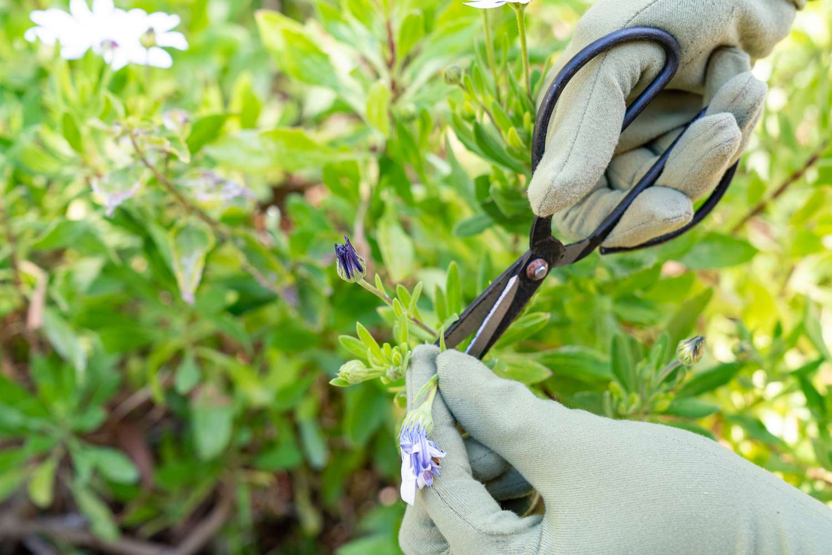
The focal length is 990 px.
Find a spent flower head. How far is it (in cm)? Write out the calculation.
Position in the image: (419, 445)
Opposite edges: (412, 503), (430, 378)
Size in the image = sqrt((430 - 412)**2 + (503 - 378)**2) = 126 px
Physical size ~ 5.0 cm
Depth = focal length * physical size / size in the image = 990 * 5.0 / 126 = 39.3 cm
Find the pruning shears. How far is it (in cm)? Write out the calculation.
Position in the image: (540, 234)
Opposite edges: (475, 356), (675, 39)
Size in the image = sqrt((675 - 475)**2 + (356 - 39)**2) = 375 px
Physical size ~ 16.1 cm
Depth = focal length * physical size / size in the image = 990 * 16.1 / 375 = 42.5 cm
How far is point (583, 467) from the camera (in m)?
0.381
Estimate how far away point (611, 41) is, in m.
0.378
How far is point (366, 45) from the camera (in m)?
0.578
